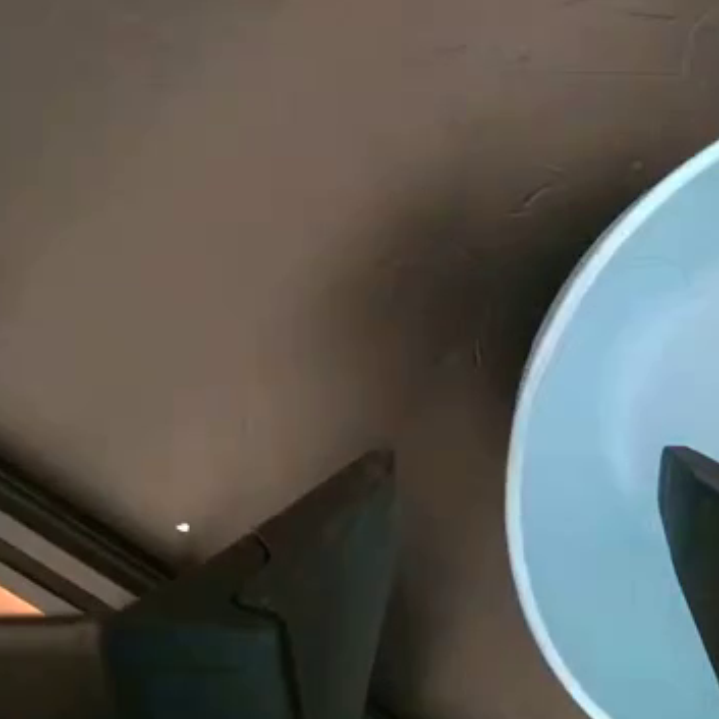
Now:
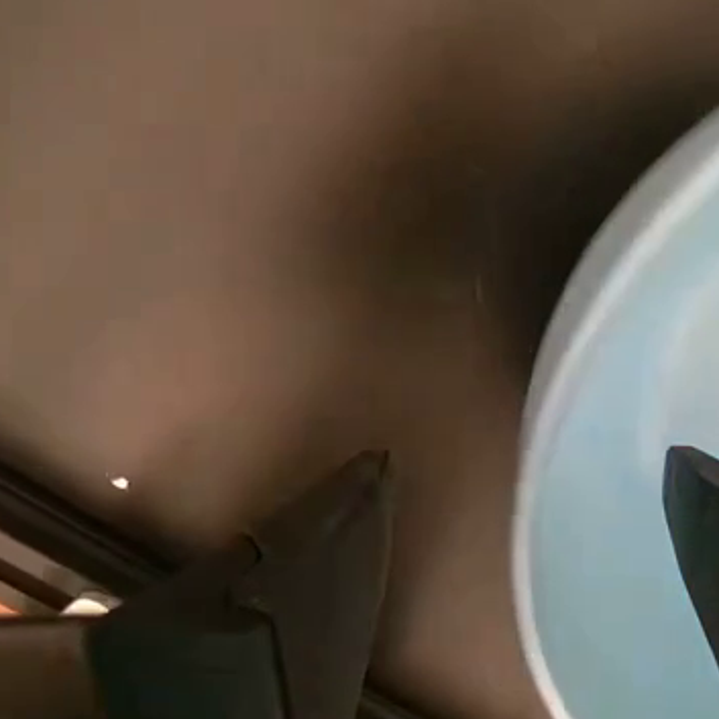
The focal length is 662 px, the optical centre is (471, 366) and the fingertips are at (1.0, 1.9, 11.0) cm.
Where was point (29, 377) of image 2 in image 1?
[115, 441]
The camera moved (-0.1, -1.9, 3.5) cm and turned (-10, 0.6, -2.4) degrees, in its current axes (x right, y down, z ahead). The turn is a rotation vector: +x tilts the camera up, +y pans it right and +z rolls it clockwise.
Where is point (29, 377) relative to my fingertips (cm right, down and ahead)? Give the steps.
Match in image 1: (115, 441)
Lens distortion: small
Corrected for the turn = (115, 441) rotated by (10, -0.6, 2.4) degrees = (107, 310)
Parallax in x = 107 - 29 = 78 px
Pixels from centre = 107 - 471 = -364 px
Depth = (focal length * move right - pixels from centre * move ahead) / parallax = (662 * (-0.1) - (-364) * 3.5) / 78 = (-66.2 - (-1274)) / 78 = 1207.8 / 78 = 15.5 cm
Right of the camera = (x - centre x) * depth / focal length = (29 - 471) * 15.5 / 662 = -10.3 cm
Down from the camera = (y - centre y) * depth / focal length = (377 - 366) * 15.5 / 662 = 0.3 cm
Offset = (right, down, depth) - fingertips = (-10.3, 0.3, 15.5) - (1.0, 1.9, 11.0) = (-11.3, -1.6, 4.5) cm
Between the fingers? no
